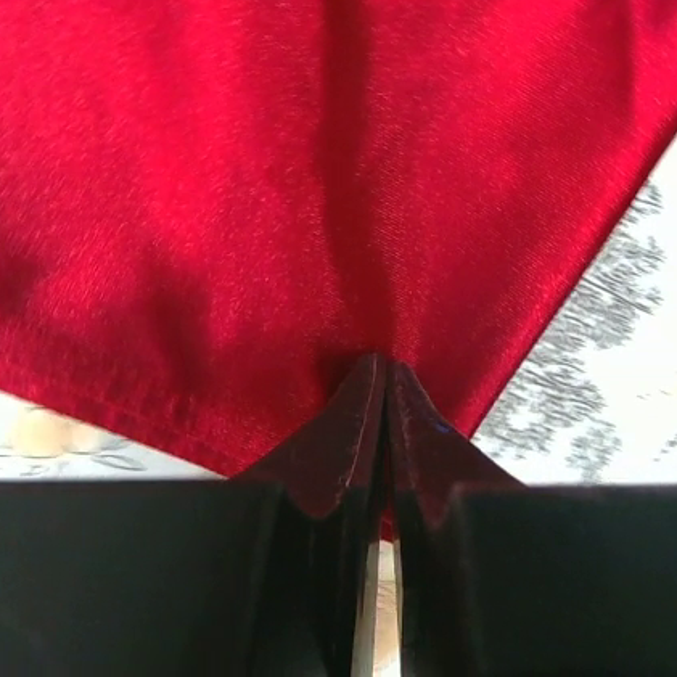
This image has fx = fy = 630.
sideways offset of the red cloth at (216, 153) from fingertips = 34 millimetres left
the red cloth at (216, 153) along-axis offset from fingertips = 20 millimetres
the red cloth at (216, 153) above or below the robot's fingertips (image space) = above
